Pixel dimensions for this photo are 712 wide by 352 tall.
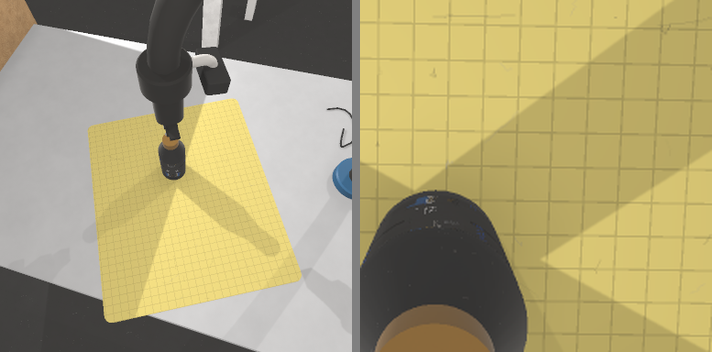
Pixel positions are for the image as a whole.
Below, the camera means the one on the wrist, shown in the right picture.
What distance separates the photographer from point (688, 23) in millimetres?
264

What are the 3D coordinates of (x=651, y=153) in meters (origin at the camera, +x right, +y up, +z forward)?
(0.047, 0.009, 0.269)

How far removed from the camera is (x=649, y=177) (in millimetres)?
270

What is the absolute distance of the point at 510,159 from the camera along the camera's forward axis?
10.25 inches

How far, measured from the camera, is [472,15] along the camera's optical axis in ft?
0.822

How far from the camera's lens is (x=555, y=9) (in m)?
0.255

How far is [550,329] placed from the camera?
0.272 meters

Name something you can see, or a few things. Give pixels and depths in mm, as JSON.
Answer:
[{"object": "bottle", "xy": [435, 311], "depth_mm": 147}]

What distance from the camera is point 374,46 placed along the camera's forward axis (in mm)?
246

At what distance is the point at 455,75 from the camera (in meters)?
0.253
